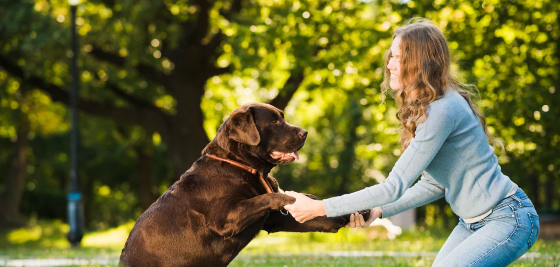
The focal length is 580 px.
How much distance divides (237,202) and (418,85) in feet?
4.37

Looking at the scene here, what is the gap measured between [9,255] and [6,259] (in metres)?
1.77

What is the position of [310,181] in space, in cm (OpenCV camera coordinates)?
(162, 256, 3091)

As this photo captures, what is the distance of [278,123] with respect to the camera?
4.27 metres

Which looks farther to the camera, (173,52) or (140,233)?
(173,52)

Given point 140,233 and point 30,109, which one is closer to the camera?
point 140,233

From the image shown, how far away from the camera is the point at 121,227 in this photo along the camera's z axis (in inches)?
926

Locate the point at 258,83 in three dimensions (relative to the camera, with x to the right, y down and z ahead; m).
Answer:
(-0.57, -1.30, 15.26)

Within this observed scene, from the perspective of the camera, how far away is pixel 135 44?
15500 mm

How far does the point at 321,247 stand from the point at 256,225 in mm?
8225

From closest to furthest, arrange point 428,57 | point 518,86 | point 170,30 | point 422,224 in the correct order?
point 428,57 → point 518,86 → point 170,30 → point 422,224

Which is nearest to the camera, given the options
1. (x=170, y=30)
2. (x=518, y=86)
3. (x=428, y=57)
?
(x=428, y=57)

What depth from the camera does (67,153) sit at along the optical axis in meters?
29.7

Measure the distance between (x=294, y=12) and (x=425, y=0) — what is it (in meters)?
2.78

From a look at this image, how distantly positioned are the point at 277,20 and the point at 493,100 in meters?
4.97

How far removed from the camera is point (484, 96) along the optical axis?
12.3 m

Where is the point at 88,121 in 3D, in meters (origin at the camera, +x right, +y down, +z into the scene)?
(-7.37, -0.47, 22.45)

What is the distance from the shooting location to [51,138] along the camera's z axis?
96.1ft

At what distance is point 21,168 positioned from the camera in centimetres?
2405

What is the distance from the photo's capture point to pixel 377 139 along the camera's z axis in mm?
16234

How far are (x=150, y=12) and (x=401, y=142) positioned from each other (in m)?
11.6

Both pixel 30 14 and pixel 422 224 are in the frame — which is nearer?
pixel 30 14

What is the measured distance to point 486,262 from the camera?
3.32 meters
